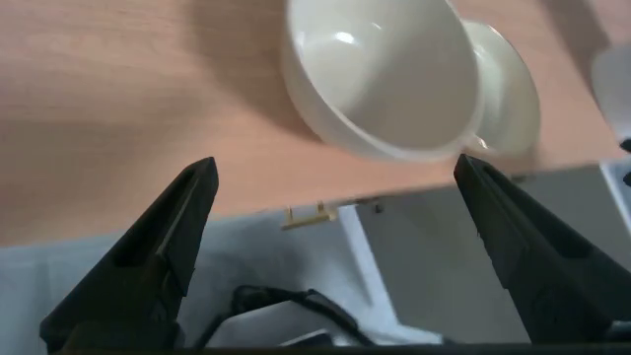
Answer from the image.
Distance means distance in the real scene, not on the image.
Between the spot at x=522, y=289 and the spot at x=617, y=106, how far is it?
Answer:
50.8 centimeters
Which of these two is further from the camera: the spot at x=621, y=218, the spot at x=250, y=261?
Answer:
the spot at x=250, y=261
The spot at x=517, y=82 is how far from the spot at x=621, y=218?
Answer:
29.7 centimeters
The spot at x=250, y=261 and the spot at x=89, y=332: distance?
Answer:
87.0 centimeters
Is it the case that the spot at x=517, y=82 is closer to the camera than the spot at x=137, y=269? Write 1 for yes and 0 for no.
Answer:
0
